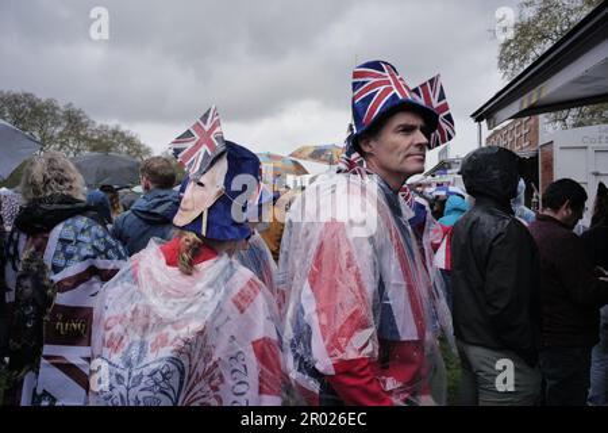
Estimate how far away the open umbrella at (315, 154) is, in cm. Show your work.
Edges: (289, 154), (342, 154)
True size ≈ 38.1 cm
Apparent size = 342 - 289 = 53 px
Focal length ≈ 530 px
Distance = focal length · true size / apparent size = 530 · 38.1 / 53 = 381.0 cm
